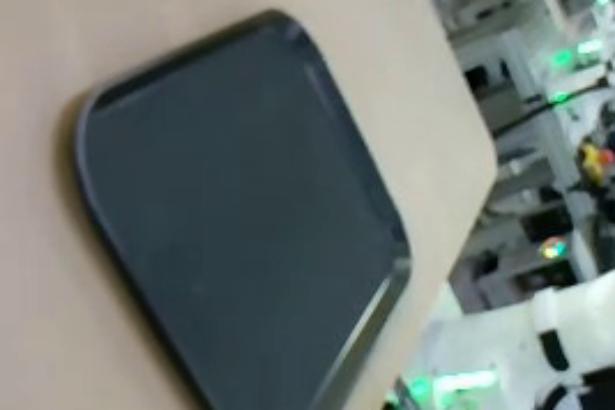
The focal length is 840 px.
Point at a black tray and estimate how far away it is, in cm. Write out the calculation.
Location: (243, 210)
Edges: (166, 58), (341, 408)
Apparent size = sqrt((341 - 166)**2 + (408 - 58)**2) = 391 px
Actual size ~ 26.5 cm
Depth = focal length * actual size / apparent size = 840 * 26.5 / 391 = 56.9 cm
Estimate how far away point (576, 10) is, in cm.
227.6
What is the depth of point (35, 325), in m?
0.37
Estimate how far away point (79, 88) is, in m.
0.45
